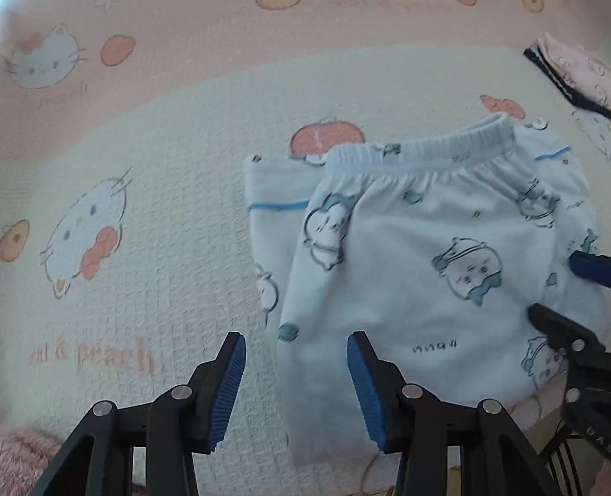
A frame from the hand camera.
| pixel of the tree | Not in the image |
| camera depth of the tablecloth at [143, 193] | 23.1 cm |
